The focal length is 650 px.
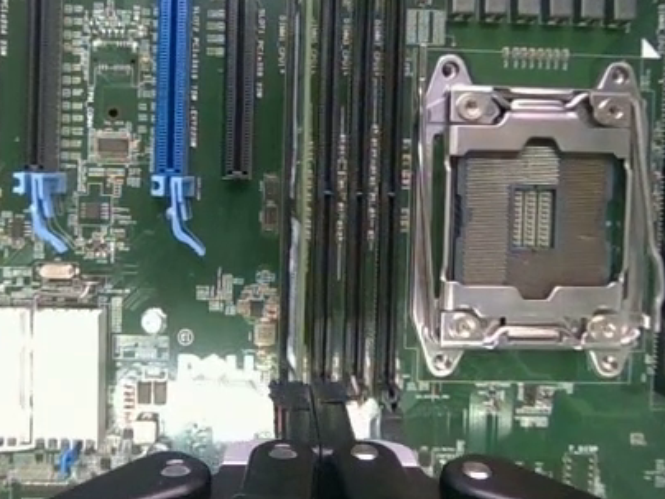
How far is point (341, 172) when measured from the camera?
20.7 cm

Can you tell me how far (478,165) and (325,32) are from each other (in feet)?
0.21

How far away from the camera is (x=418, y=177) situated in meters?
0.21

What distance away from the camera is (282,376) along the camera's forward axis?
21.1 centimetres

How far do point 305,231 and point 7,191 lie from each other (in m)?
0.10

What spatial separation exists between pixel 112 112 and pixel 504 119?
123 mm

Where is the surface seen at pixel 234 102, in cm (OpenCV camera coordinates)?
(-3.1, -4.6, 20.0)

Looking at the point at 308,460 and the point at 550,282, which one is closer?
the point at 308,460

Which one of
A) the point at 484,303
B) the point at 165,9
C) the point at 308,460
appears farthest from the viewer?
the point at 484,303

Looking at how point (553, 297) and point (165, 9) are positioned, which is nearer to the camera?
point (165, 9)

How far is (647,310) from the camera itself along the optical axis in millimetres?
220

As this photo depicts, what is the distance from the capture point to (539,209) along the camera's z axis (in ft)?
0.70

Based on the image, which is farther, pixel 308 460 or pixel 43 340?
pixel 43 340

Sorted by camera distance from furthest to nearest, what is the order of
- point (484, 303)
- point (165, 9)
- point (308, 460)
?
point (484, 303) > point (165, 9) > point (308, 460)

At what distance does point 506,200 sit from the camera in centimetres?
21.2

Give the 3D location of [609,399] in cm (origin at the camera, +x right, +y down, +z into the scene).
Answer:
(9.2, 4.9, 22.5)

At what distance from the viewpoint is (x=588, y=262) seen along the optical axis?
0.22 metres

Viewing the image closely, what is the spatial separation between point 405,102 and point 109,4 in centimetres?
9.9

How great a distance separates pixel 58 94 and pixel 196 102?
0.143ft

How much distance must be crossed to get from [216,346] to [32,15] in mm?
120

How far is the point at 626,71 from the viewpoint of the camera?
8.46 inches

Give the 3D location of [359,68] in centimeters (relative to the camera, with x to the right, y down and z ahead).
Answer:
(0.9, -5.8, 20.4)

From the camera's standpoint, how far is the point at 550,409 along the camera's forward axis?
22.3 centimetres
